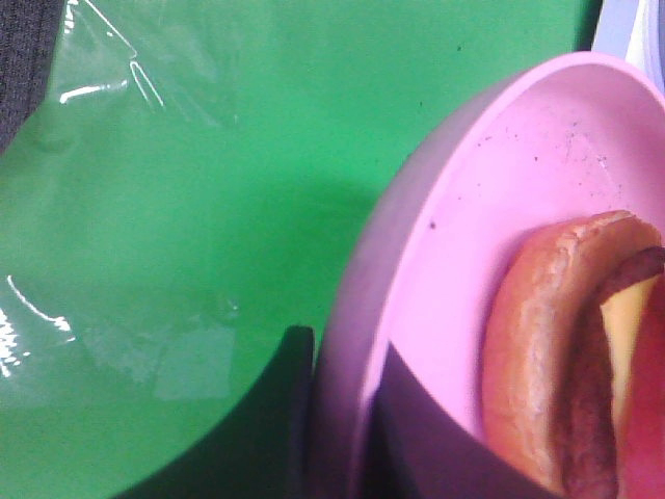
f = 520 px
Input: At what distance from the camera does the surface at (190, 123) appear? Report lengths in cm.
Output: 24.7 cm
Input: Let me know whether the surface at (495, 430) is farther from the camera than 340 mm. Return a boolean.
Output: false
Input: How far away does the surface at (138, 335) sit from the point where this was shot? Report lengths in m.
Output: 0.248 m
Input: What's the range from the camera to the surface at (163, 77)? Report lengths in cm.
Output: 23.8 cm
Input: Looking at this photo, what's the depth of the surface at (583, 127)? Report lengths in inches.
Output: 6.4 in
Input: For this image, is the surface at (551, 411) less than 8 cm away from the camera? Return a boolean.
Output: false
